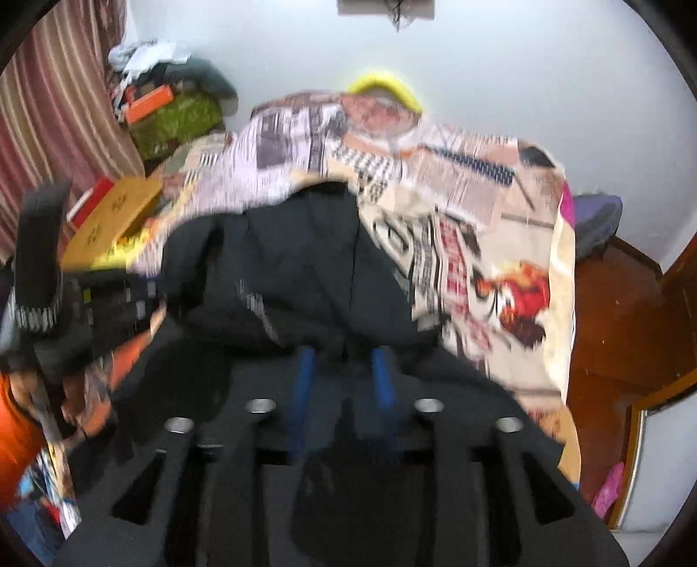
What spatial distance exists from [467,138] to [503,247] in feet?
0.773

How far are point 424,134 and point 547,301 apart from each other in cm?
38.8

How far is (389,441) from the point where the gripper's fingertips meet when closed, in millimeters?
64

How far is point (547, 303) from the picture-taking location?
341 mm

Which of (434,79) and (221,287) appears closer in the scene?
(221,287)

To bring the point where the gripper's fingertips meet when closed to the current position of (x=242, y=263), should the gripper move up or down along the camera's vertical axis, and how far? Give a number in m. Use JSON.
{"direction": "up", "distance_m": 0.057}

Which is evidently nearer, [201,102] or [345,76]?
[345,76]

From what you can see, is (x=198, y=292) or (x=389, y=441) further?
(x=198, y=292)

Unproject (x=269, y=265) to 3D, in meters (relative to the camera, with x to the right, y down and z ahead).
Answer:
(-0.058, -0.018, 0.214)

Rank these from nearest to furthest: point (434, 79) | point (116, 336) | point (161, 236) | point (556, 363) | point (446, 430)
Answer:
point (446, 430), point (116, 336), point (556, 363), point (161, 236), point (434, 79)

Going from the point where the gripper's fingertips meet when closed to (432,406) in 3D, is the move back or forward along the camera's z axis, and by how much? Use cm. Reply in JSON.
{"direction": "back", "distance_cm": 5.4}

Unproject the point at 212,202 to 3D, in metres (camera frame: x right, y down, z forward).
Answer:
(-0.252, -0.170, 0.469)

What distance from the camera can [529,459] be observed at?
0.048m

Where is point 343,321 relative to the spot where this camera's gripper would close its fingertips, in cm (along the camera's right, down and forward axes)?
(0.1, -1.2, 6.9)

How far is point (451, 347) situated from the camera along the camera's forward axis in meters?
0.231

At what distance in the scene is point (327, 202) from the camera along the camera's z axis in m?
0.244

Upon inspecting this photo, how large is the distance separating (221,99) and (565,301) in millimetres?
1847

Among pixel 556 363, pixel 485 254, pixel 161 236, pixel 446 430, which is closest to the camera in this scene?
pixel 446 430

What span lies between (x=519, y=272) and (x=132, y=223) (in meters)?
0.914

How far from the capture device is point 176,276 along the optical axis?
0.605 ft

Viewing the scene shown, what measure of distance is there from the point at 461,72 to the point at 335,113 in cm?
80.1

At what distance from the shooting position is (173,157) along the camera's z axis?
85.9cm

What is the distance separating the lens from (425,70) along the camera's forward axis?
83.5 centimetres

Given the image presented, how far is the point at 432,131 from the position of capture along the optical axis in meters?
0.454

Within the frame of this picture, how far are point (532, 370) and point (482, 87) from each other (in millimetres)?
1165

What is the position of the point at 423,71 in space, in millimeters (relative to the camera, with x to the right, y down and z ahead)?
(361, -941, 841)

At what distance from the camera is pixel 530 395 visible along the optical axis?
209 mm
